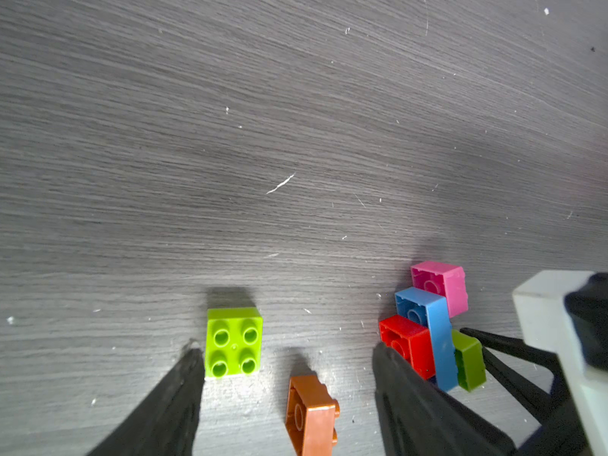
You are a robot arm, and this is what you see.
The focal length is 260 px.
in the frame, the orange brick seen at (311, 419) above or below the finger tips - below
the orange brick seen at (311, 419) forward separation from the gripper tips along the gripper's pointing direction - 0.7 inches
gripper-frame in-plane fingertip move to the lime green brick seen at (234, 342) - left: 1.1 inches, down: 1.2 inches
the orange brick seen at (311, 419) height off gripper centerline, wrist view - down: 2.8 inches
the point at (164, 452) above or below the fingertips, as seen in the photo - below
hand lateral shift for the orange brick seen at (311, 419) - right: 0.6 inches
